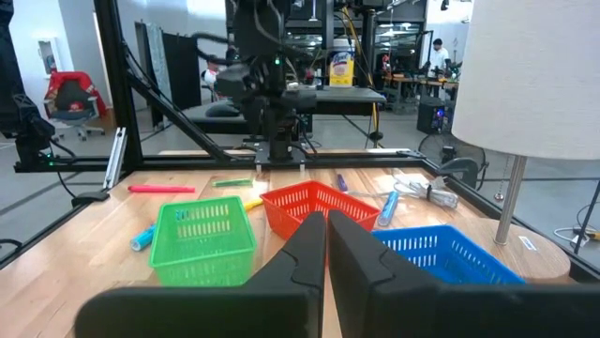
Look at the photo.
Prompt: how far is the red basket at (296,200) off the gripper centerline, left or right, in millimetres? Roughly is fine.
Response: Left by 11 mm

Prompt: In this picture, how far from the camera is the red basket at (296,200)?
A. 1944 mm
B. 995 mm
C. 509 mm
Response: C.

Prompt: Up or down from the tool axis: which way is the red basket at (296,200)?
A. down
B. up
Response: A.

